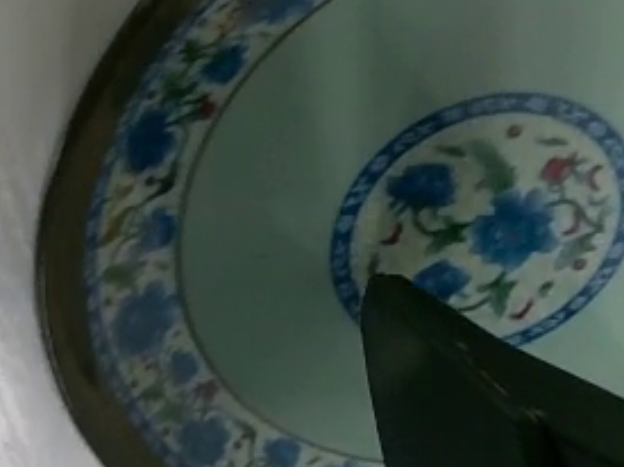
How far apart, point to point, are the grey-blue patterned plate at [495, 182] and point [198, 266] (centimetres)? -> The distance is about 5.1 cm.
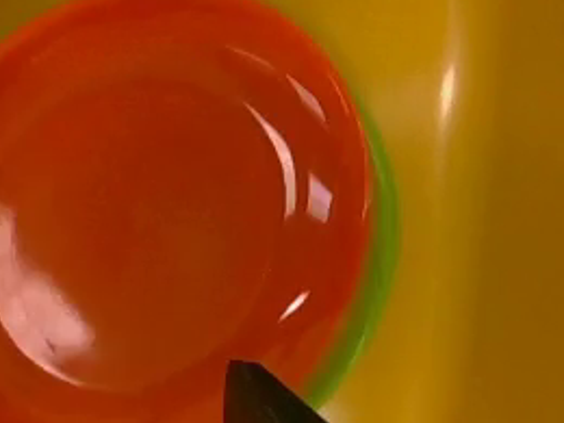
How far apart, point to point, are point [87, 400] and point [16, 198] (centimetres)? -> The distance is about 6.9 cm.
